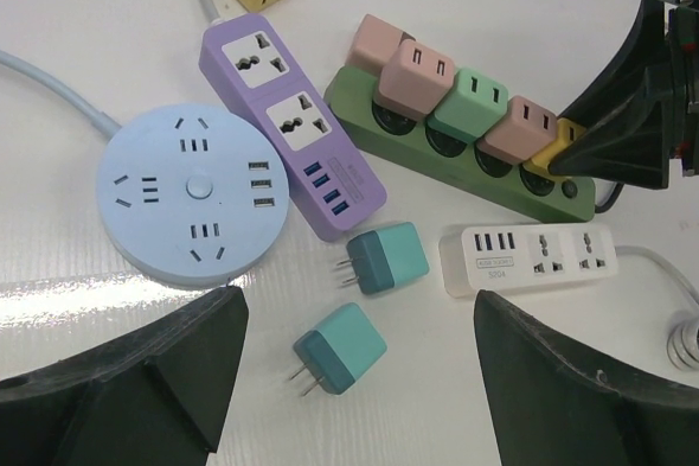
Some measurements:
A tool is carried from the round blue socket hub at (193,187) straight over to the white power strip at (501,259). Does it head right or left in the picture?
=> right
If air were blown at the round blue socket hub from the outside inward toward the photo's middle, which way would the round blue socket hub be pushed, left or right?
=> right
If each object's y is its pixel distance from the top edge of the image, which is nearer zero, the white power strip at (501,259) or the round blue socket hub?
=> the round blue socket hub
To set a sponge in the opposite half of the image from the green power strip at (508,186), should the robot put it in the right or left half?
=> left
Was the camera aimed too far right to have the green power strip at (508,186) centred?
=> no
